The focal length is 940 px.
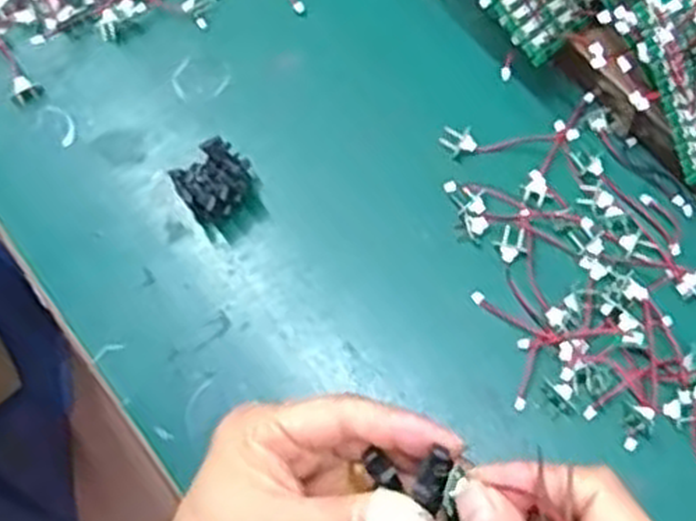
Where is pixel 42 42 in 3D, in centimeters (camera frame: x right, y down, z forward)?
(-15.6, -11.3, 50.1)

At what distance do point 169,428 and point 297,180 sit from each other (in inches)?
5.04

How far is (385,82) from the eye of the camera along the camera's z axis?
0.47 meters

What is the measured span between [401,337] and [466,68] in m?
0.14

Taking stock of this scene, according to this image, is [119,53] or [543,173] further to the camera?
[119,53]

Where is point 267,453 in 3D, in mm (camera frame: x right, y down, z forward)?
(-27, 67, 336)

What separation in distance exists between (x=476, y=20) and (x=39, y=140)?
0.23 m

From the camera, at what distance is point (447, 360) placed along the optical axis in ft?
1.33

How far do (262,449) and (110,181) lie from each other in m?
0.18

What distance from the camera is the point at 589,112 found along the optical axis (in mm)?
439

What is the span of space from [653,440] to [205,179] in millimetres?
225

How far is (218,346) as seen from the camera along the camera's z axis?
0.42m

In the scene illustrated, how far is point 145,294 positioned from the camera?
438 millimetres

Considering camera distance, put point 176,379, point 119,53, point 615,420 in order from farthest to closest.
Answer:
point 119,53 > point 176,379 > point 615,420

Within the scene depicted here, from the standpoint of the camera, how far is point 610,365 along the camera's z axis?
38.4 centimetres

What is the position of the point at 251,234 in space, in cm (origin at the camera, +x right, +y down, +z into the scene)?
(-4.4, -1.2, 44.9)

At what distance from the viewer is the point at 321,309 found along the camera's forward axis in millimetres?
423

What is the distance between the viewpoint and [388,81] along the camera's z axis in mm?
465

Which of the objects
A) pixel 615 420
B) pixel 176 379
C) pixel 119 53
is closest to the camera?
pixel 615 420

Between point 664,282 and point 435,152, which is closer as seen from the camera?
point 664,282

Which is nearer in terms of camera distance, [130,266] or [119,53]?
[130,266]

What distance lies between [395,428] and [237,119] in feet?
0.67

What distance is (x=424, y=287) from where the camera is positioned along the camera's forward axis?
0.42 m
